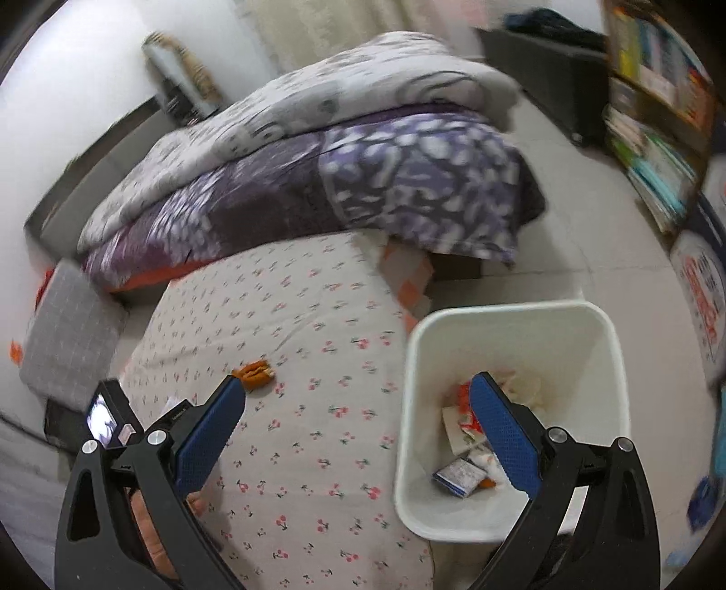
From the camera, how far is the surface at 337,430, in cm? 25.0
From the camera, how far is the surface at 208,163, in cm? 54.9
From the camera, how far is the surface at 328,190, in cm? 38.8
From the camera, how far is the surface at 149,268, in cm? 66.5
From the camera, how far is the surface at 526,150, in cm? 76.6
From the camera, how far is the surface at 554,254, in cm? 53.9
